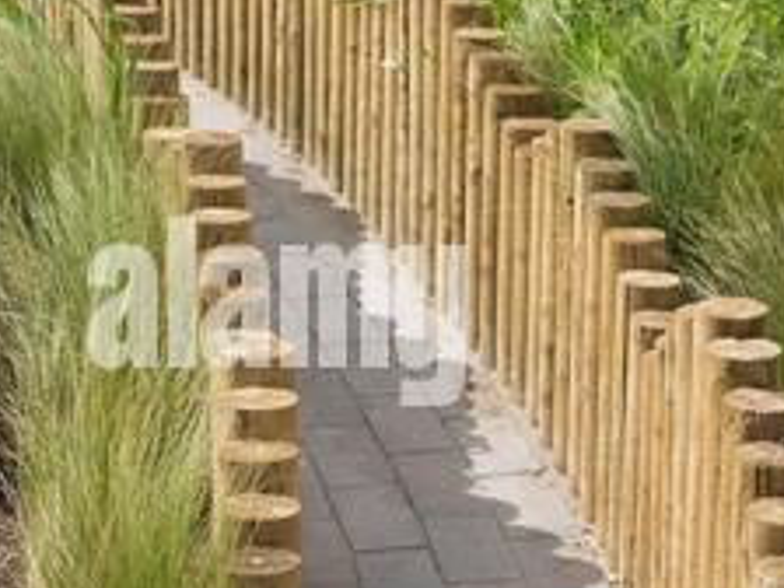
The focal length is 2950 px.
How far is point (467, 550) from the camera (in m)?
7.168
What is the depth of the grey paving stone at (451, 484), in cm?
750.4
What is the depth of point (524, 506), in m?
7.406
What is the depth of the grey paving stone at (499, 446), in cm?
773.8
